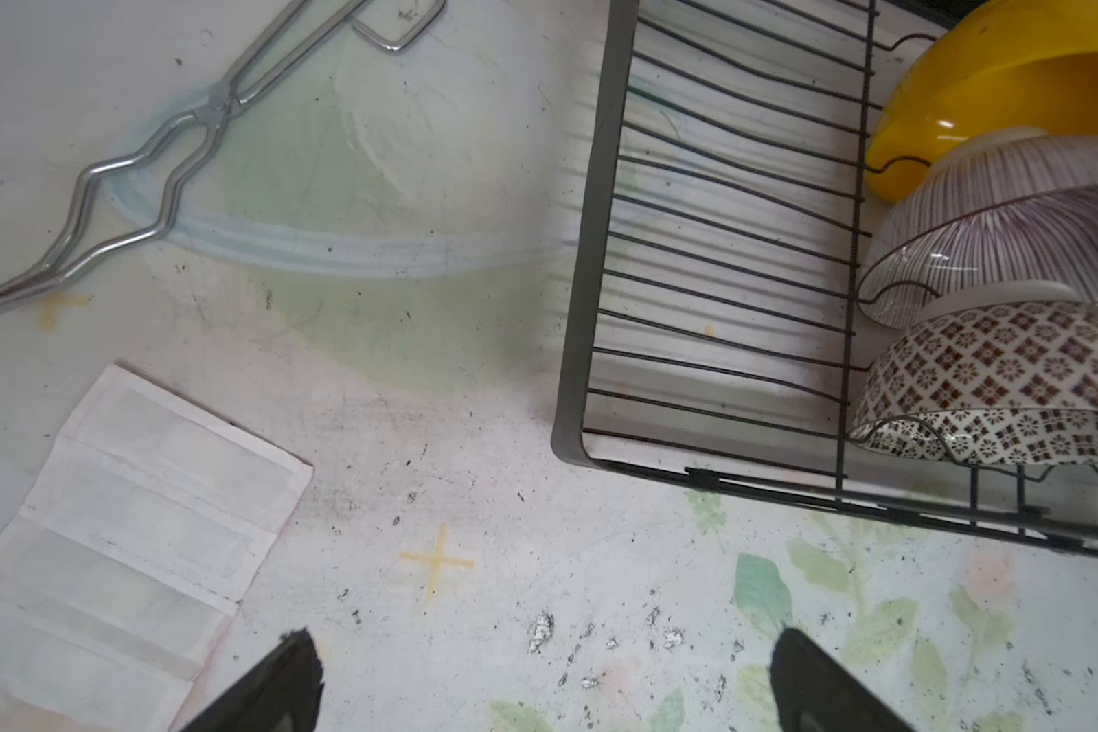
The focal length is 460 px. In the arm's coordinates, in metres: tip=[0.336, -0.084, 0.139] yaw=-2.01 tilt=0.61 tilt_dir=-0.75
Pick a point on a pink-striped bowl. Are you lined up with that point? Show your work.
Pink-striped bowl: at (1033, 190)
Spot straight below the gripper: (488, 545)
Error right in the picture: about 0.201 m
Error up in the picture: about 0.133 m
Picture right, in the arm's axes = (cos(yaw), sin(yaw)) = (cos(-2.01), sin(-2.01)) = (-0.425, -0.905)
Picture up, in the arm's axes = (-sin(yaw), cos(yaw)) = (0.905, -0.425)
Move = error right * picture right + error up * picture up = 0.201 * (-0.425, -0.905) + 0.133 * (0.905, -0.425) = (0.035, -0.238) m
Target = tip + move = (0.336, -0.084) + (0.035, -0.238) = (0.371, -0.322) m
Distance to move = sqrt(0.035^2 + (-0.238)^2) = 0.241 m
Lined up (within 0.02 m)? 0.241 >= 0.02, so no
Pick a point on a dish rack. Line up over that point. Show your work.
Dish rack: at (722, 341)
Spot straight below the gripper: (488, 545)
Error right in the picture: about 0.126 m
Error up in the picture: about 0.096 m
Picture right, in the arm's axes = (cos(yaw), sin(yaw)) = (cos(-2.01), sin(-2.01)) = (-0.425, -0.905)
Picture up, in the arm's axes = (-sin(yaw), cos(yaw)) = (0.905, -0.425)
Move = error right * picture right + error up * picture up = 0.126 * (-0.425, -0.905) + 0.096 * (0.905, -0.425) = (0.033, -0.155) m
Target = tip + move = (0.336, -0.084) + (0.033, -0.155) = (0.369, -0.239) m
Distance to move = sqrt(0.033^2 + (-0.155)^2) = 0.158 m
Lined up before moving (within 0.02 m)? 0.158 >= 0.02, so no
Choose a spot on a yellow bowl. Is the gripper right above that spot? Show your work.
Yellow bowl: at (1028, 58)
Spot straight below the gripper: (488, 545)
Error right in the picture: about 0.205 m
Error up in the picture: about 0.185 m
Picture right, in the arm's axes = (cos(yaw), sin(yaw)) = (cos(-2.01), sin(-2.01)) = (-0.425, -0.905)
Picture up, in the arm's axes = (-sin(yaw), cos(yaw)) = (0.905, -0.425)
Move = error right * picture right + error up * picture up = 0.205 * (-0.425, -0.905) + 0.185 * (0.905, -0.425) = (0.080, -0.264) m
Target = tip + move = (0.336, -0.084) + (0.080, -0.264) = (0.416, -0.348) m
Distance to move = sqrt(0.080^2 + (-0.264)^2) = 0.276 m
Lined up (within 0.02 m)? 0.276 >= 0.02, so no
